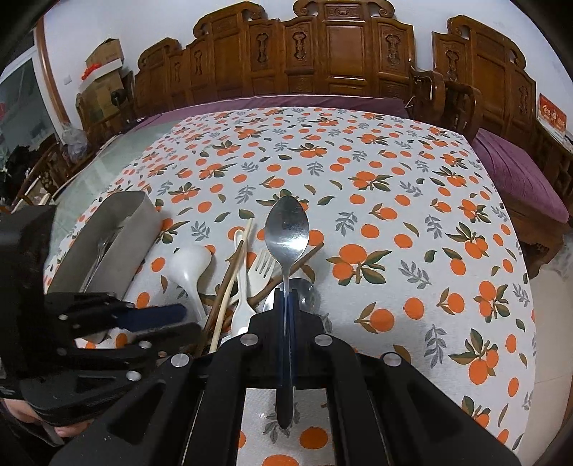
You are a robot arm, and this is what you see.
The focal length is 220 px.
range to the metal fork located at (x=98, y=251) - 260 mm
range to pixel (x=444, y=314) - 157 mm
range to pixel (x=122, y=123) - 1303 mm
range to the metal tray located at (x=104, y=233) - 271 mm
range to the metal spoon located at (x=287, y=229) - 142 mm
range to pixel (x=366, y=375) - 65 mm
